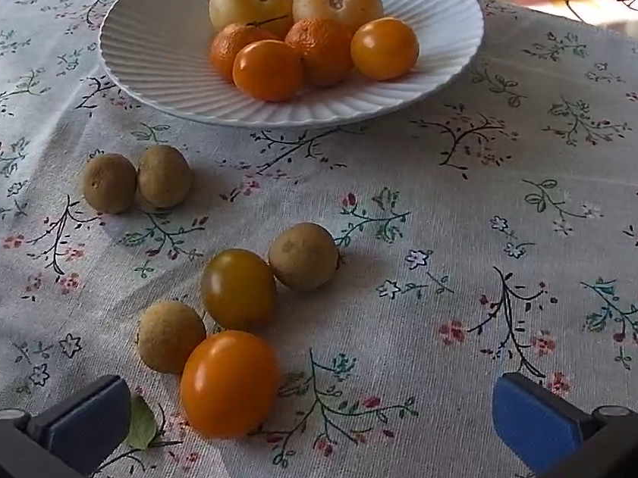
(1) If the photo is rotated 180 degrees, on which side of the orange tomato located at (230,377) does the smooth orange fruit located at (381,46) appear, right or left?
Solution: left
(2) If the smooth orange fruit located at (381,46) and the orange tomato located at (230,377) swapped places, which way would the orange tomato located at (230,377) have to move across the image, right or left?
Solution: right
